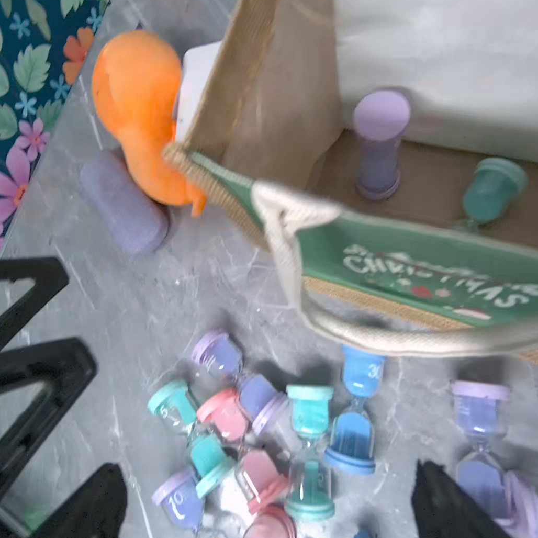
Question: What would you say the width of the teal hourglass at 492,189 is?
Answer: 37 mm

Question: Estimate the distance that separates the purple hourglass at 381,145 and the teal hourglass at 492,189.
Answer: 114 mm

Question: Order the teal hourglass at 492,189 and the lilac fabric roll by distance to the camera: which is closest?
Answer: the teal hourglass

